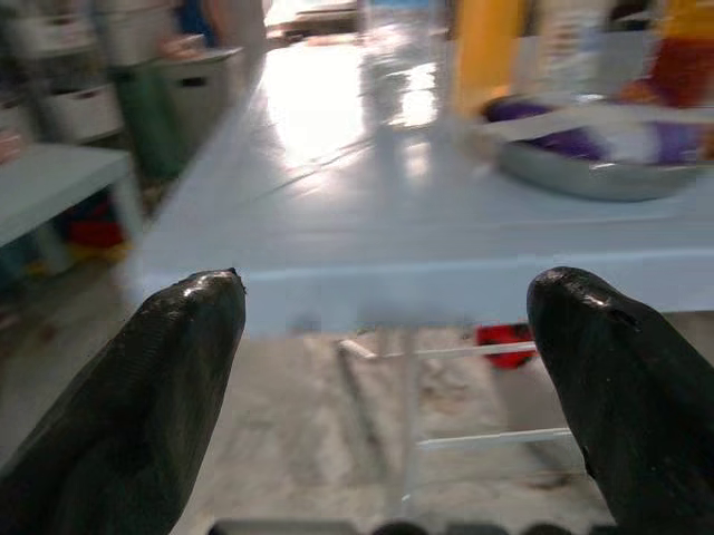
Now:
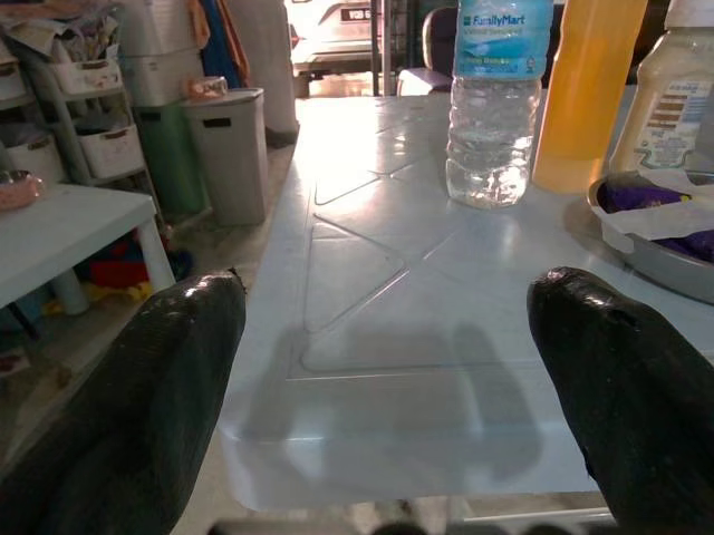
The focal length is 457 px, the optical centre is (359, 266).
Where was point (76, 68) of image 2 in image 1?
[45, 24]
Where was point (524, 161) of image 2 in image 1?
[436, 85]
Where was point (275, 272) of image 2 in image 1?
[202, 178]
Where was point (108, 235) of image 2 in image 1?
[84, 190]
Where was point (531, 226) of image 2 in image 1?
[436, 143]
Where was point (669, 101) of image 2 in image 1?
[566, 32]
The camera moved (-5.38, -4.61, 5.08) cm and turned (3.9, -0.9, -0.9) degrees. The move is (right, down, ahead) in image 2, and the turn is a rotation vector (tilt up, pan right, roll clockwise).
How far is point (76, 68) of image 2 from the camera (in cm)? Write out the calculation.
In image 1: (45, 24)
Lens distortion: small
With the camera's turn undone = (45, 24) rotated by (-3.9, 0.9, 0.9) degrees = (69, 60)
Parallax in y = 60 − 68 = -8 px, too small to triangulate
Depth by eye ≈ 132.4 cm
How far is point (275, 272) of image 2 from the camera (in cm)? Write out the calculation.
In image 1: (202, 178)
Lens distortion: small
With the camera's turn undone = (202, 178) rotated by (-3.9, 0.9, 0.9) degrees = (213, 208)
Parallax in y = 208 − 272 = -64 px
Pixels from centre = 208 − 266 = -58 px
Depth = (focal length × move down − pixels from centre × move ahead) ÷ parallax = (457 × (-4.61) − (-58) × 5.08) ÷ (-64) = (-2106.77 − (-294.64)) ÷ (-64) = -1812.13 ÷ (-64) = 28.3 cm
